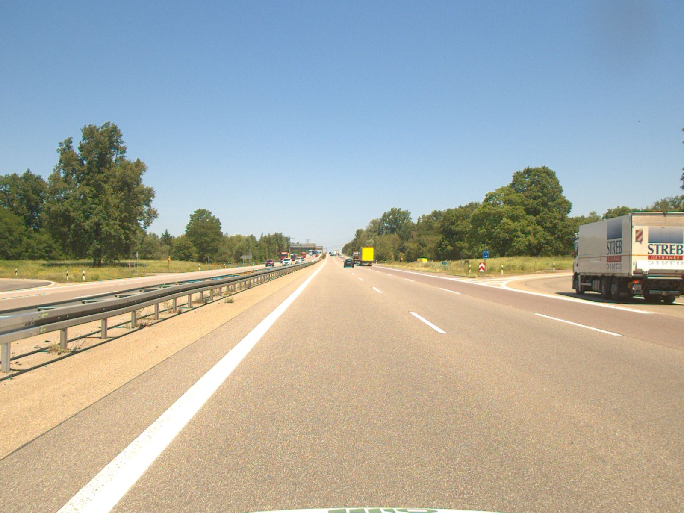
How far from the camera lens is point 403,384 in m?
8.58

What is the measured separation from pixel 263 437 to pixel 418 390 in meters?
2.72

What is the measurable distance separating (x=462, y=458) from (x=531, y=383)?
146 inches

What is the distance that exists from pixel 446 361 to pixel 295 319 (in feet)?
24.7

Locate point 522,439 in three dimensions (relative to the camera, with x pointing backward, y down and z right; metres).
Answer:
(-5.98, 1.51, 1.56)

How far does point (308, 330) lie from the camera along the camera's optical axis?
14.9 metres

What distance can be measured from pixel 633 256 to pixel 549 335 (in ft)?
44.9

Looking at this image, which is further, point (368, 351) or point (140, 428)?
point (368, 351)

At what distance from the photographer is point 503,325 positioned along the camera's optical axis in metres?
16.7

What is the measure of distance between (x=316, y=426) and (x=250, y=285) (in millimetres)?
29150

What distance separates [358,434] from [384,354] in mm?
5114

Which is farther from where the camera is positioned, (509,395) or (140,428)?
(509,395)

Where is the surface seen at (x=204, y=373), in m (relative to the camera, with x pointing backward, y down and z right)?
(-9.30, 1.50, -1.84)

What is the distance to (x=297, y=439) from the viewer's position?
236 inches

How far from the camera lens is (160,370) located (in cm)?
950

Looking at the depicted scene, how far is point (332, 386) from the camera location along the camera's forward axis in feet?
27.5

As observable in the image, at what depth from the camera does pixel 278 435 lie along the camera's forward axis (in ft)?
20.1

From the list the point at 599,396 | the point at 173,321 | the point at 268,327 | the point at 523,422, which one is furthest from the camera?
the point at 173,321

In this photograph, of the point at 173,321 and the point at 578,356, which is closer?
the point at 578,356

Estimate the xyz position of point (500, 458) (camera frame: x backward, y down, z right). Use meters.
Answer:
(-5.47, 1.53, 1.26)

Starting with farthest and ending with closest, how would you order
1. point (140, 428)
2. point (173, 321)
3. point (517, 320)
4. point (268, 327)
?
point (517, 320) > point (173, 321) > point (268, 327) > point (140, 428)

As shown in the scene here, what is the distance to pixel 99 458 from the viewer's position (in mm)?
5382

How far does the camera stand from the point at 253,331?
14.8 meters
